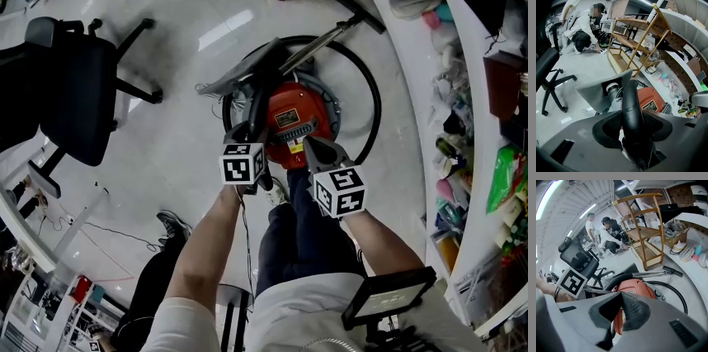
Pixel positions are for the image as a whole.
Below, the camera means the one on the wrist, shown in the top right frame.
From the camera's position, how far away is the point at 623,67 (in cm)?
82.1

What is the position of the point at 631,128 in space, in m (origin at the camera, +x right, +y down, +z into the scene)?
(0.013, 0.075, 0.073)

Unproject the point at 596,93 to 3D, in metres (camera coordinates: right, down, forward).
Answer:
(-0.103, 0.032, 0.202)

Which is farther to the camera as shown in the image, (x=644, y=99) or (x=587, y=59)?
(x=587, y=59)

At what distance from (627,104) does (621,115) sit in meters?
0.026

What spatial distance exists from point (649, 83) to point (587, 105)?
3.034 ft

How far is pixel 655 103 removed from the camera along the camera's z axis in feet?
0.490

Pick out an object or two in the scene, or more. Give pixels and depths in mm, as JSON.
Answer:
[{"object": "grey wedge-shaped nozzle", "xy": [595, 92], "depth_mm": 195}]

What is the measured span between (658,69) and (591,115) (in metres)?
1.168

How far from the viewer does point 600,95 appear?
0.215 meters

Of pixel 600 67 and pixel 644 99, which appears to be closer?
pixel 644 99

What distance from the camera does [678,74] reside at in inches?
24.80

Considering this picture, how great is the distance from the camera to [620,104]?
158 millimetres

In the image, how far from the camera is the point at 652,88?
17.9cm

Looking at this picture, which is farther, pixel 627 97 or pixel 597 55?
pixel 597 55

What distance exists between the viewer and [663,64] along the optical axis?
81.8 centimetres

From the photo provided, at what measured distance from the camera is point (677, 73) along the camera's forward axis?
2.110 ft

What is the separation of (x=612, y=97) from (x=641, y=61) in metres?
0.799
